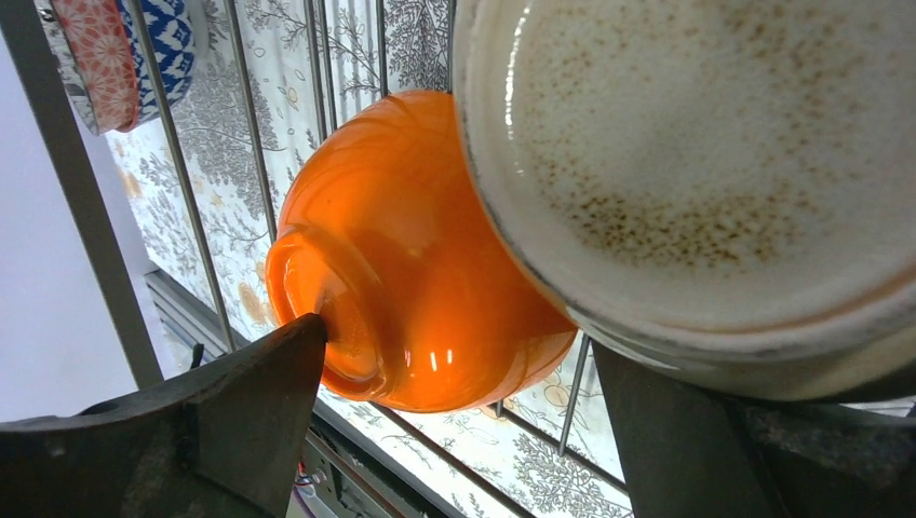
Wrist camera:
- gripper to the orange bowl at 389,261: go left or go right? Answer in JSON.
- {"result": "left"}
